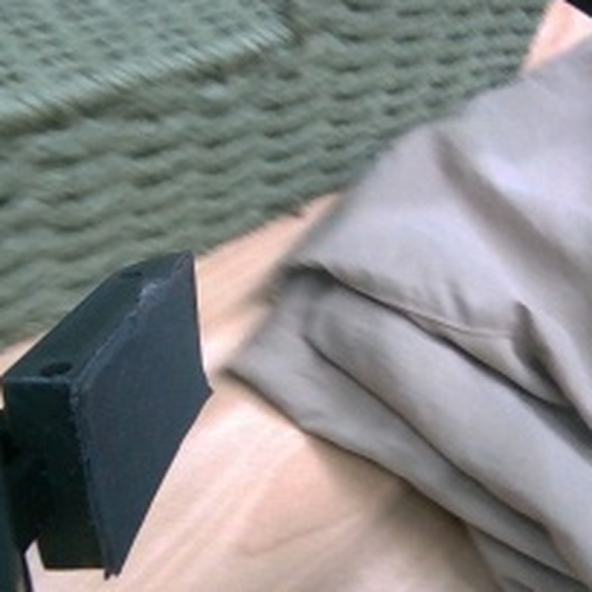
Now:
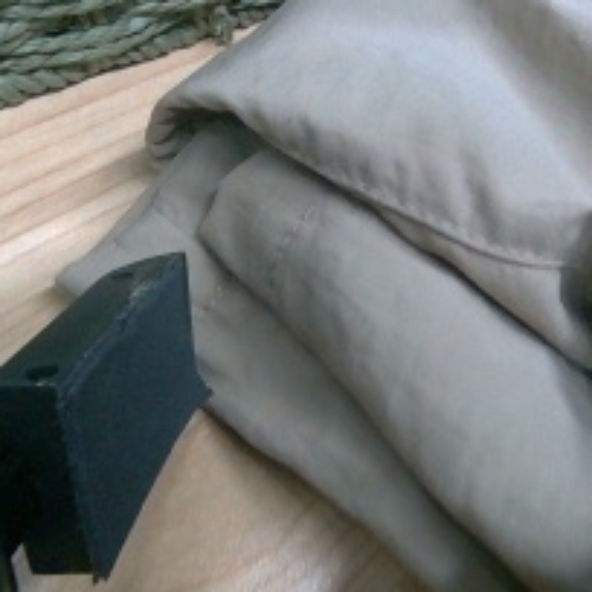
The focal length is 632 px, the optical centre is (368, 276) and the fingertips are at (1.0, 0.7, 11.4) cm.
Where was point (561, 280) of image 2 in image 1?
[512, 342]
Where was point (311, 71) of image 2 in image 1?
[365, 242]
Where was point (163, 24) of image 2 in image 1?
[266, 211]
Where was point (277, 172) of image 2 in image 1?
[349, 299]
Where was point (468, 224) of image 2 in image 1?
[454, 317]
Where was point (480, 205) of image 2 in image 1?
[459, 307]
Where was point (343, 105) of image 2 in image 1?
[383, 259]
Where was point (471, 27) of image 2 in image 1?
[450, 201]
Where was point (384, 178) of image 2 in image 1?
[407, 297]
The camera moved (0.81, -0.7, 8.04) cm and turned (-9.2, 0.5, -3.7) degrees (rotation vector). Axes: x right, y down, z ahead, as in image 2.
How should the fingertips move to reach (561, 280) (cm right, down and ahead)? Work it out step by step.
In image 1: (512, 342)
Lens distortion: small
With the camera's turn undone = (512, 342) rotated by (9.2, -0.5, 3.7) degrees = (504, 249)
Parallax in x = 504 - 561 = -57 px
Pixels from centre = 504 - 368 = 136 px
Depth = (focal length * move right - pixels from centre * move ahead) / parallax = (632 * 0.81 - 136 * 8.04) / (-57) = (511.92 - 1093.44) / (-57) = -581.52 / (-57) = 10.2 cm
Right of the camera = (x - centre x) * depth / focal length = (561 - 368) * 10.2 / 632 = 3.1 cm
Down from the camera = (y - centre y) * depth / focal length = (280 - 276) * 10.2 / 632 = 0.1 cm
From the fingertips = (right, down, depth) - fingertips = (3.1, 0.1, 10.2) - (1.0, 0.7, 11.4) = (2.1, -0.6, -1.2) cm
Would closing now pinch that exact spot? maybe
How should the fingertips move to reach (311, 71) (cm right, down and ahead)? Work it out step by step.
In image 1: (365, 242)
Lens distortion: small
With the camera's turn undone = (365, 242) rotated by (9.2, -0.5, 3.7) degrees = (365, 138)
Parallax in y = 138 - 71 = 67 px
Pixels from centre = 138 - 276 = -138 px
Depth = (focal length * move down - pixels from centre * move ahead) / parallax = (632 * (-0.7) - (-138) * 8.04) / 67 = (-442.4 - (-1109.52)) / 67 = 667.12 / 67 = 10.0 cm
Right of the camera = (x - centre x) * depth / focal length = (311 - 368) * 10.0 / 632 = -0.9 cm
Down from the camera = (y - centre y) * depth / focal length = (71 - 276) * 10.0 / 632 = -3.2 cm
From the fingertips = (right, down, depth) - fingertips = (-0.9, -3.2, 10.0) - (1.0, 0.7, 11.4) = (-1.9, -3.9, -1.4) cm
Would closing now pinch that exact spot? no
